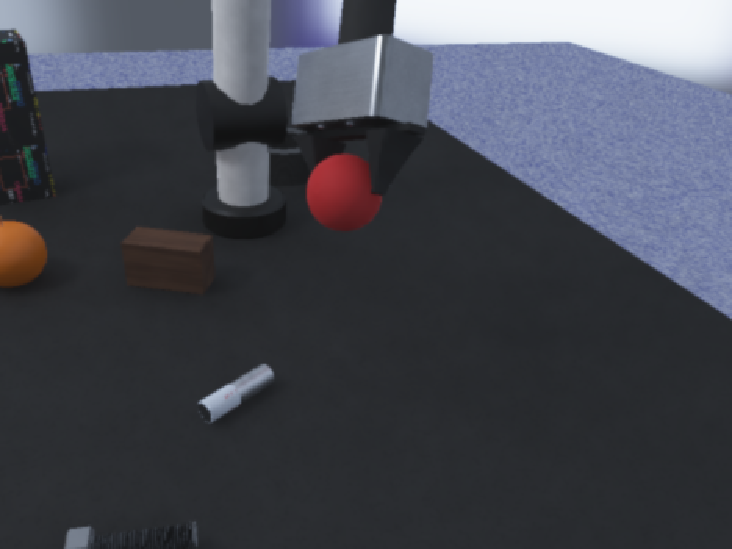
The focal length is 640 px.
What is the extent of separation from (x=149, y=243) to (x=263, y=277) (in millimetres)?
123

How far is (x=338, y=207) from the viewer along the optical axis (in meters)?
0.478

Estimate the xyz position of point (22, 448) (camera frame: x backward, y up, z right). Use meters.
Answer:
(-0.466, -0.126, -0.249)

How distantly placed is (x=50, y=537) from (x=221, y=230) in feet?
1.356

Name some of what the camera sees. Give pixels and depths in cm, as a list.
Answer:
- battery [235, 393]: 50.7 cm
- box [0, 114]: 75.4 cm
- block [169, 260]: 63.6 cm

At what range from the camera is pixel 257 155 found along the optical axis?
735 mm

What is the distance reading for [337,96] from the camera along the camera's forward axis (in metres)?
0.480

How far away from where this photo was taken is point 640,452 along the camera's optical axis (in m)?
0.501

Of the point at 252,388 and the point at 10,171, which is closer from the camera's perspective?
the point at 252,388

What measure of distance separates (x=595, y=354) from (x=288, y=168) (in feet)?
1.589

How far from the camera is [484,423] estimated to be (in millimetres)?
519

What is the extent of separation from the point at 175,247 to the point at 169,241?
0.048 feet

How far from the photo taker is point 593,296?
0.699m

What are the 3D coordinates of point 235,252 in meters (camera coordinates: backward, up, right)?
(-0.733, 0.025, -0.149)

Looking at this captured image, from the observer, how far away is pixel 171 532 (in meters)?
0.391

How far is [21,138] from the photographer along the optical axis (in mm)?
777
